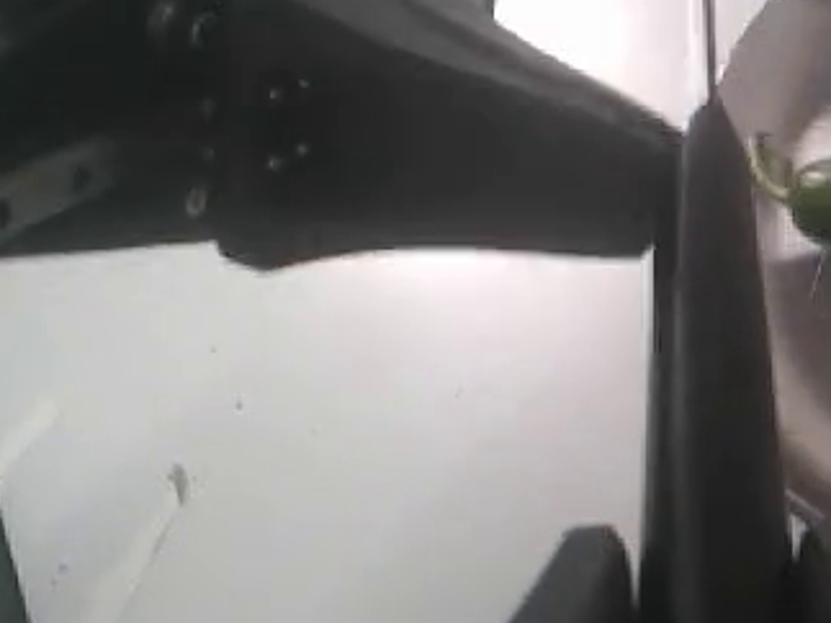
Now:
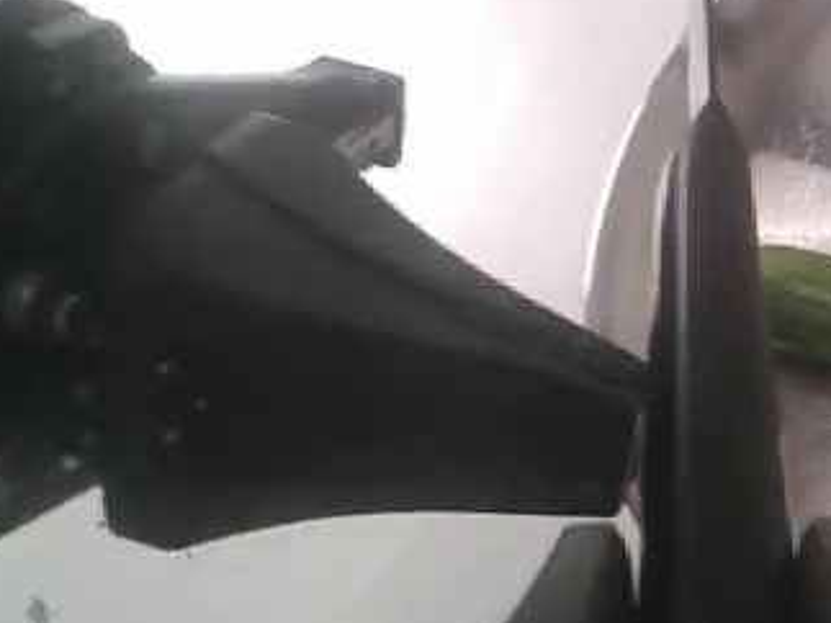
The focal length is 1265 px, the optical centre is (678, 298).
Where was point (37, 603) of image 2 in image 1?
[178, 469]
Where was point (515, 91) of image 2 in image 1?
[629, 41]
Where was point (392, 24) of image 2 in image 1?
out of view
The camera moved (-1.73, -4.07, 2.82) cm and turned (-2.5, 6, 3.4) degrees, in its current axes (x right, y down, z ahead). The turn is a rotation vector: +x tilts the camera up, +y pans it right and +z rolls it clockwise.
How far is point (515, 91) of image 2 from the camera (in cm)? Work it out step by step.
In image 1: (629, 41)
Lens distortion: small
Corrected for the turn = (629, 41) rotated by (2.5, -6, -3.4) degrees = (477, -13)
Shift in y = -13 − 91 = -104 px
Pixels from centre = -13 − 298 = -311 px
Depth = (focal length × move down − pixels from centre × move ahead) / shift = (1265 × (-4.07) − (-311) × 2.82) / (-104) = (-5148.55 − (-877.02)) / (-104) = -4271.53 / (-104) = 41.1 cm
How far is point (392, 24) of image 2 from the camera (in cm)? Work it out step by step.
In image 1: out of view, so can't triangulate
Depth by eye ≈ 46.0 cm
